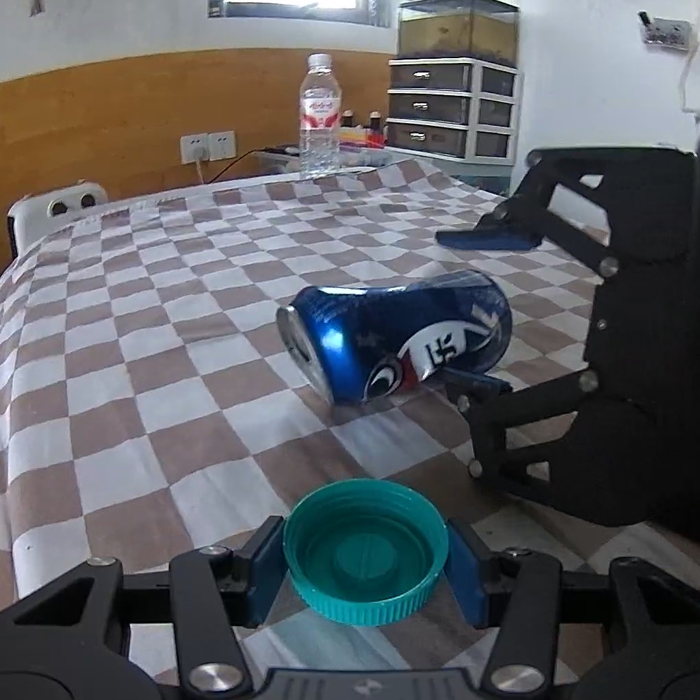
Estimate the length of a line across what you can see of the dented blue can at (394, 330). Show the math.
Actual size: about 4.6 cm
Edge pixels: (390, 287), (401, 389)
Size in pixels = sqrt((401 - 390)^2 + (389 - 287)^2) = 103 px
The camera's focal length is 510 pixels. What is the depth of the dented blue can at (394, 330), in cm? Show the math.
Depth = focal length * actual size / size in pixels = 510 * 4.6 / 103 = 22.8 cm
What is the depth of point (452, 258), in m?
0.46
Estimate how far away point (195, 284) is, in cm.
38.8
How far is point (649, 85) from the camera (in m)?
0.88
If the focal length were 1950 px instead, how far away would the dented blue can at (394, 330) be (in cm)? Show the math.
Depth = focal length * actual size / size in pixels = 1950 * 4.6 / 103 = 87.1 cm
